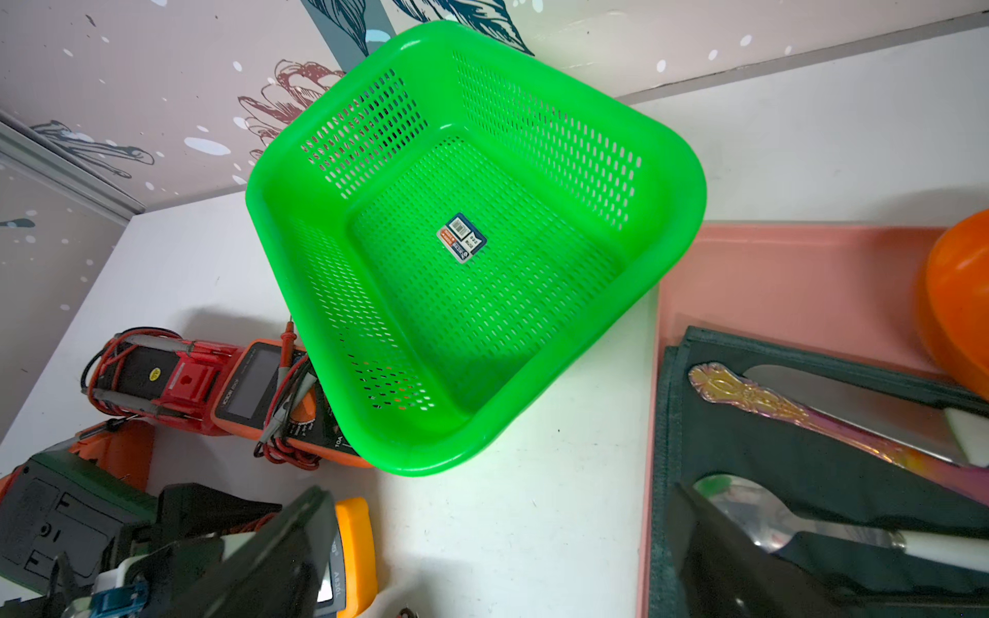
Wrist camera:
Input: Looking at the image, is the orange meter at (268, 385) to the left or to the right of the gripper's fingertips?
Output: left
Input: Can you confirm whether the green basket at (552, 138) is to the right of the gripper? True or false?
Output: true
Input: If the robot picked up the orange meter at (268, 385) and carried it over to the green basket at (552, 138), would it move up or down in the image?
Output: up
